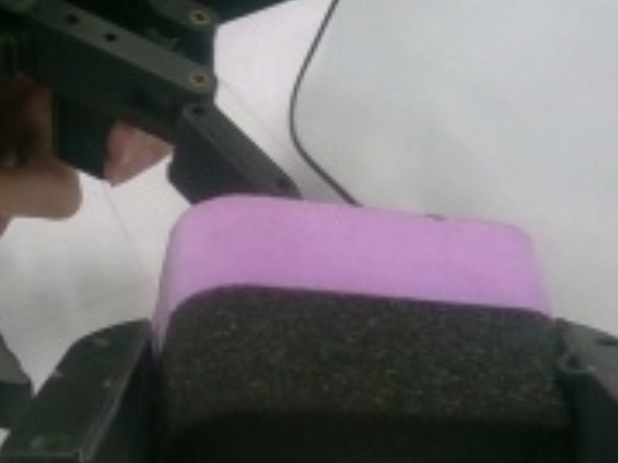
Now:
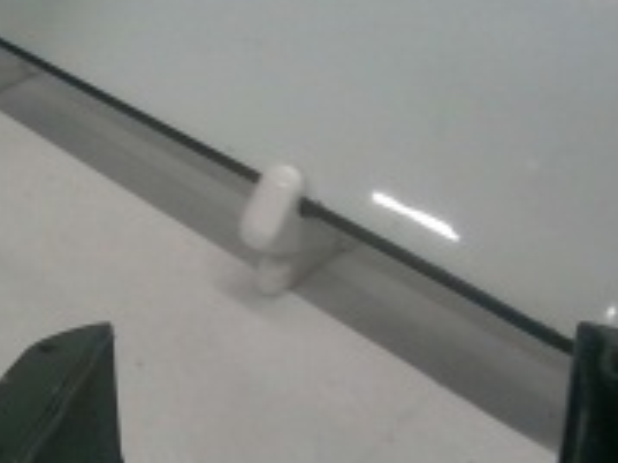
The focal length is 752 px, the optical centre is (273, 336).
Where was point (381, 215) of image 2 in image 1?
out of view
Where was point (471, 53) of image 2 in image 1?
out of view
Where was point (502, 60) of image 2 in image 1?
out of view
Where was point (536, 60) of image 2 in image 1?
out of view
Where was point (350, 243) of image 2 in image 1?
out of view
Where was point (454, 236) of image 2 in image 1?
out of view
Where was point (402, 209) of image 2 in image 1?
out of view
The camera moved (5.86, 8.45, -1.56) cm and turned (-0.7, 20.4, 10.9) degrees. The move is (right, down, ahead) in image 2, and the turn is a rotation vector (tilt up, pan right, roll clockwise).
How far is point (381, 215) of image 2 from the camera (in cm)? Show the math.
Match in image 1: out of view, so can't triangulate
Estimated depth: about 17.9 cm
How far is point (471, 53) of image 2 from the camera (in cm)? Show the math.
Match in image 1: out of view, so can't triangulate
Estimated depth: about 16.5 cm
